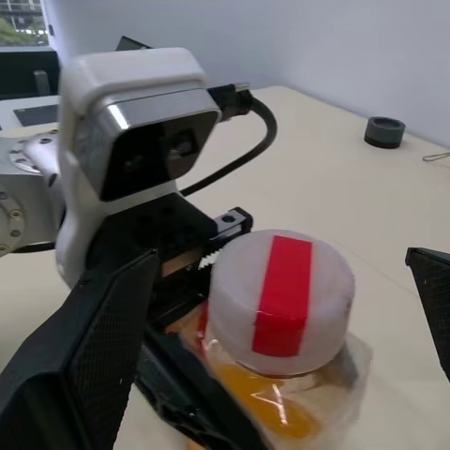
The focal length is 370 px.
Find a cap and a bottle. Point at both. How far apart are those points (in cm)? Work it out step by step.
Cap: pixel (282, 285), depth ≈ 8.9 cm
Bottle: pixel (274, 341), depth ≈ 8.6 cm
Gap in the image plane ≈ 1.3 cm
Depth gap = 8.9 - 8.6 = 0.3 cm
Distance = √(gap in the image plane² + depth gap²) = √(1.3² + 0.3²) = 1.3 cm
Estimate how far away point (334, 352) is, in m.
0.10
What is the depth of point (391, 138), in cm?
61.6
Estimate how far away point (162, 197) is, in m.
0.16
